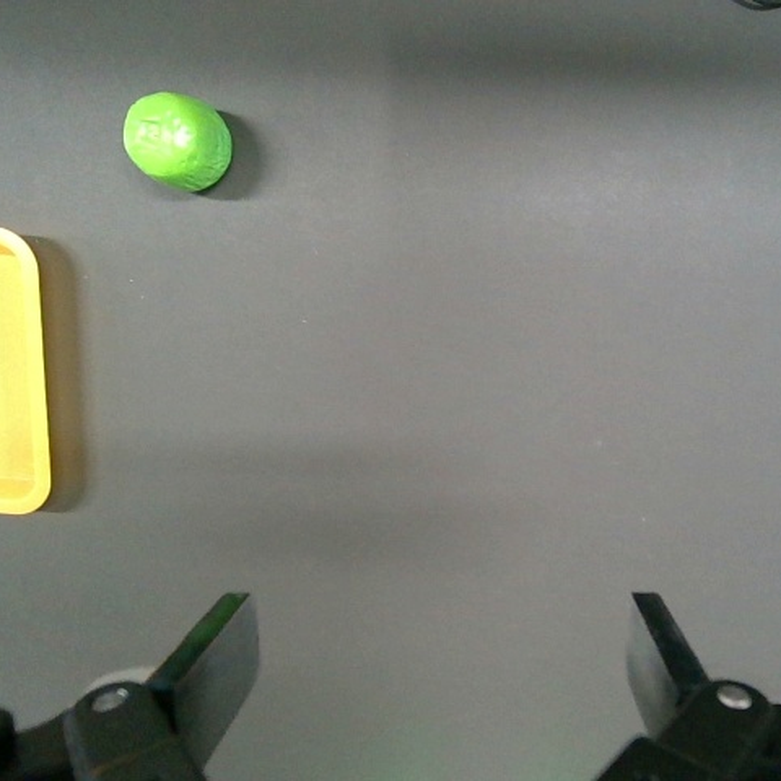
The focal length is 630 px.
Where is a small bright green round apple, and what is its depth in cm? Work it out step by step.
Pixel: (176, 137)
Edges: (163, 183), (191, 98)
Size in pixels = √((191 - 163)² + (183 - 98)²) = 89 px
Actual size ≈ 7.0 cm
Distance = focal length × actual size / size in pixels = 630 × 7.0 / 89 = 49.6 cm
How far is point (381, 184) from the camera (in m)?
0.55
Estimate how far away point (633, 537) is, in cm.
59.4
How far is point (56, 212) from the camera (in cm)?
56.3
